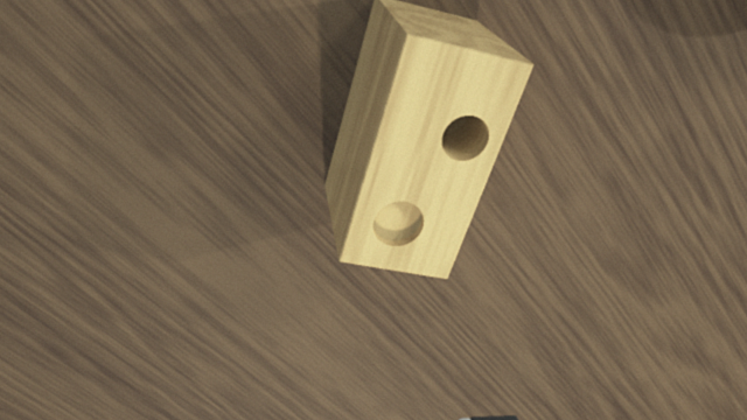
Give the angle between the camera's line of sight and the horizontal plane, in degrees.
61°.

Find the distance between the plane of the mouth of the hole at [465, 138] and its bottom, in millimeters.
29 mm.

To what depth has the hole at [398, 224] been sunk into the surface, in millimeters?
4 mm.

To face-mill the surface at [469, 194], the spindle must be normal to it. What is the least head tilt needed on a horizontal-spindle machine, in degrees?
90°.

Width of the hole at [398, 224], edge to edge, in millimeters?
21 mm.

